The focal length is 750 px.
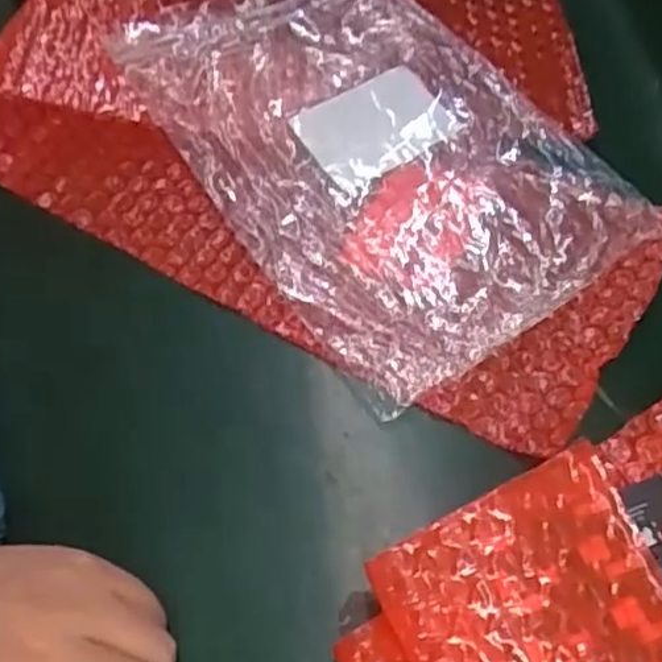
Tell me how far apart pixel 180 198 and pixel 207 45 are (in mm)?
79

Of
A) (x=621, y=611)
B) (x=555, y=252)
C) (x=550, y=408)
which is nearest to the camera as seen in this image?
(x=621, y=611)

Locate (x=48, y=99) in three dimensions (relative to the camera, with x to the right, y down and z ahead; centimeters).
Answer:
(-12.8, -10.5, 36.0)

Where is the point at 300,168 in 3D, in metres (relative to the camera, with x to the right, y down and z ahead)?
(-0.013, -0.075, 0.359)

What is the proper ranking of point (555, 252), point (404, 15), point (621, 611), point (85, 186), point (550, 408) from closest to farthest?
point (621, 611) < point (550, 408) < point (555, 252) < point (85, 186) < point (404, 15)

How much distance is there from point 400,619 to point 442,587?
0.017 meters

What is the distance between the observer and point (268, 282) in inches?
12.94

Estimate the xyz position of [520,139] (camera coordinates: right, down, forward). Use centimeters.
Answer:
(8.8, -8.8, 34.9)

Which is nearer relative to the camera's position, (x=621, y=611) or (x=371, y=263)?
(x=621, y=611)

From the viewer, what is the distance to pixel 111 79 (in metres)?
0.372

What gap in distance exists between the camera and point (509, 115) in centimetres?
36.1

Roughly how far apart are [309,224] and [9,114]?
0.153 metres

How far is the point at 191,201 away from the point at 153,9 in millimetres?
108

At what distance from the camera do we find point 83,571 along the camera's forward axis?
23.9cm

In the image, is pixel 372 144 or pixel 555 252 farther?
pixel 372 144

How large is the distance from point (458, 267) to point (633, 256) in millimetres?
76

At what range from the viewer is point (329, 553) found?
0.267m

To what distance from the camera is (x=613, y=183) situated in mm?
337

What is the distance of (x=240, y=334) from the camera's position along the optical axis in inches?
12.65

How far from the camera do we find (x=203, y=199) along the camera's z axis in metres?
0.354

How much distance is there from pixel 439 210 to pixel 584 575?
0.564 feet

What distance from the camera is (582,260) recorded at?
312 millimetres
